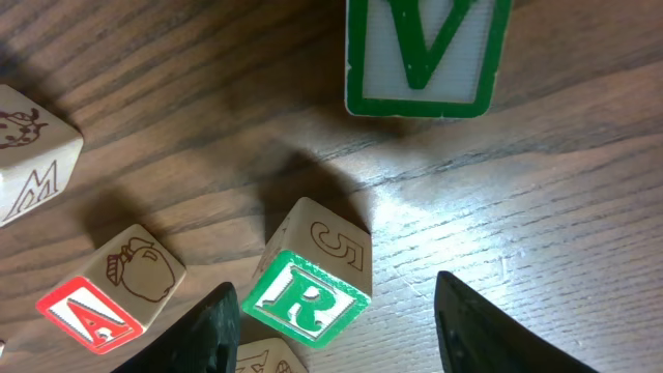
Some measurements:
Need depth of the spot at (x=235, y=226) from the camera.
Options: 8.6 cm | 12.6 cm
12.6 cm

depth from camera for the spot at (x=220, y=306)
Options: 8.0 cm | 5.1 cm | 3.3 cm | 2.1 cm
8.0 cm

Is the spot at (x=293, y=278) or is the spot at (x=392, y=296) the farther one from the camera?
Options: the spot at (x=392, y=296) | the spot at (x=293, y=278)
the spot at (x=392, y=296)

What's the straight distance from the spot at (x=472, y=228) over to the spot at (x=293, y=278)?
Options: 30.1 cm | 6.4 cm | 13.9 cm
6.4 cm

What is the true 3D distance from the spot at (x=235, y=226) to the spot at (x=332, y=139)?
Options: 5.1 cm | 8.5 cm
5.1 cm

What's the camera depth reading for the spot at (x=332, y=139)?
Options: 19.7 cm | 10.7 cm | 36.2 cm | 5.8 cm
10.7 cm

